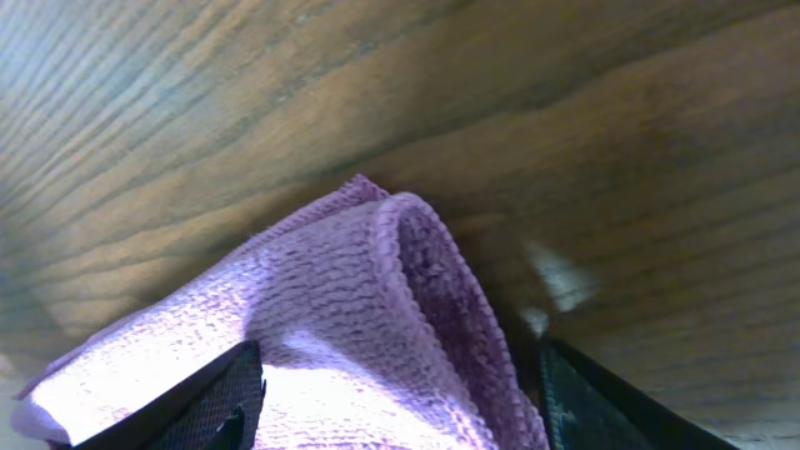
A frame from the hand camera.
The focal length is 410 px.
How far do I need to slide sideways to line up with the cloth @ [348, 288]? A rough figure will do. Left 10 mm.
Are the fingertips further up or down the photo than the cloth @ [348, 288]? Down.
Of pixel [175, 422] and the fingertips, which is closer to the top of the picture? The fingertips.
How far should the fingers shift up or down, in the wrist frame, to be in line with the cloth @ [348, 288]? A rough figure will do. Up 25 mm.
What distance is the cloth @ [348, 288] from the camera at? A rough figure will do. 82 mm.
